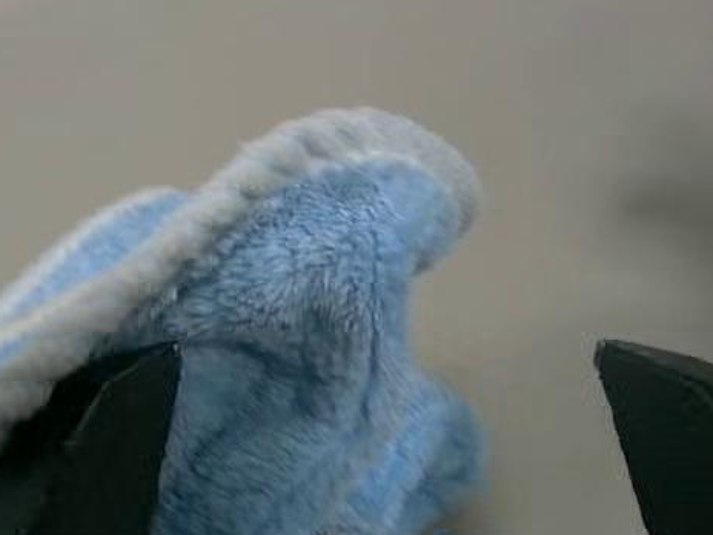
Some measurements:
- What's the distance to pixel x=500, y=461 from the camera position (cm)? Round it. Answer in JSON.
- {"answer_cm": 14}
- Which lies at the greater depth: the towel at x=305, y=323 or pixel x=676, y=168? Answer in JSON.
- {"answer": "pixel x=676, y=168"}
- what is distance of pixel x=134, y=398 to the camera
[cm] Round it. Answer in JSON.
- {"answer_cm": 8}
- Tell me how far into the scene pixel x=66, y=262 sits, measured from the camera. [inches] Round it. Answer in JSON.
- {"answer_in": 5}
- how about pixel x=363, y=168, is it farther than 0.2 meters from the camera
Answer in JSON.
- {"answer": false}
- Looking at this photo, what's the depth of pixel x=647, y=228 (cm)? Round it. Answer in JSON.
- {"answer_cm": 20}
